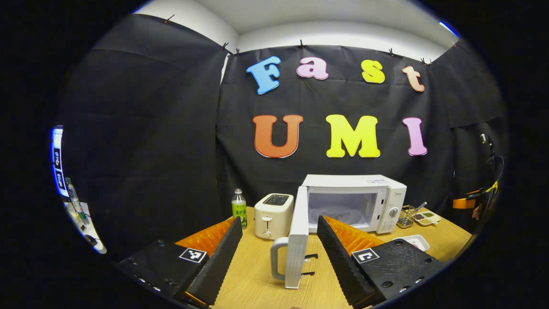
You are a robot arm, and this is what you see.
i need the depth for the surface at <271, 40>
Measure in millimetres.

977 millimetres.

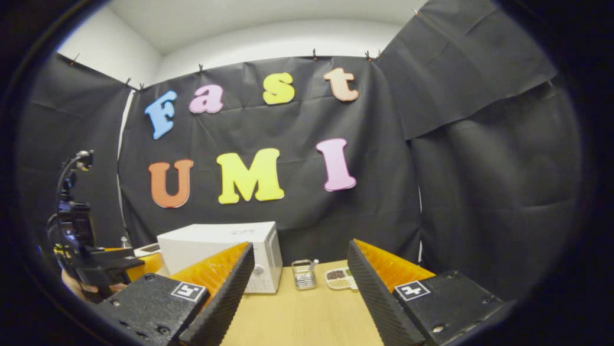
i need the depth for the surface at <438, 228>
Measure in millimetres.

726 millimetres.

